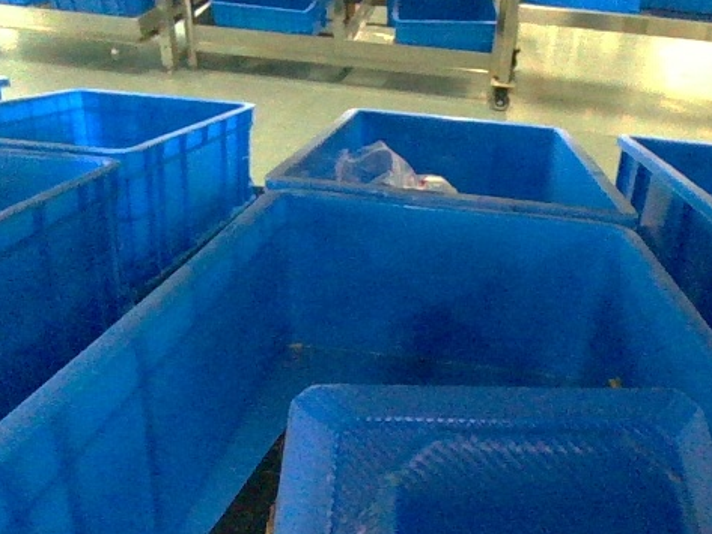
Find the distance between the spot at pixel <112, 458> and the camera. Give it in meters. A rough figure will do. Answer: approx. 0.29m
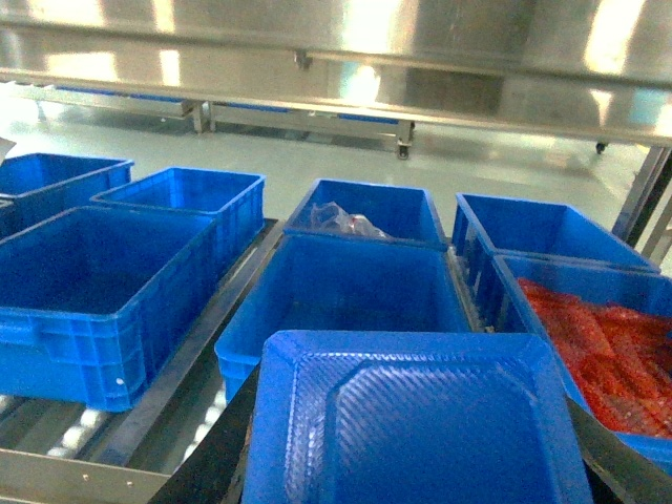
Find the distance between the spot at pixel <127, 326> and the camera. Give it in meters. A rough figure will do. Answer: approx. 0.56m
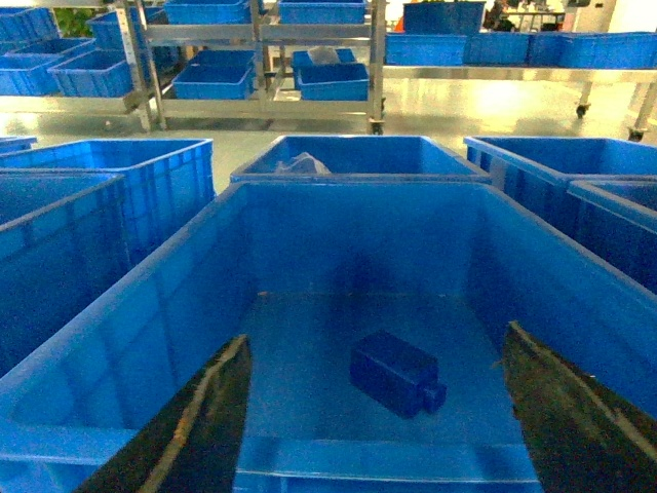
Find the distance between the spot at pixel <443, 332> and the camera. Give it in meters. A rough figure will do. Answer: approx. 0.48m
